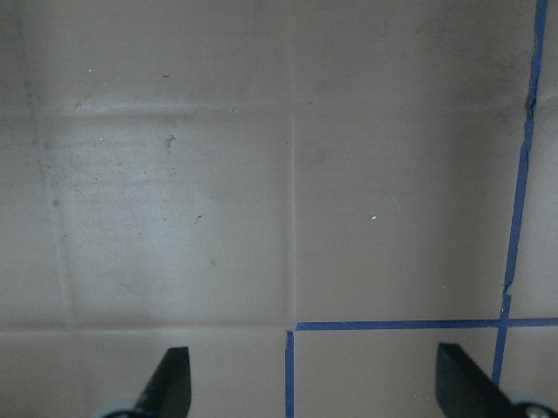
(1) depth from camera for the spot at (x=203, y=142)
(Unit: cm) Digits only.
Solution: 39.6
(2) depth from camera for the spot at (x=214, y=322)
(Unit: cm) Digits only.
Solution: 44.2
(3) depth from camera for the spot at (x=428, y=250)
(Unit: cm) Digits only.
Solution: 42.1
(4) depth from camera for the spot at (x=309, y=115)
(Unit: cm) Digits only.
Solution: 38.9
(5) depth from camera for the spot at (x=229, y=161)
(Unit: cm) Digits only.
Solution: 40.0
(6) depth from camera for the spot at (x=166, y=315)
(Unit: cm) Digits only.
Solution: 44.0
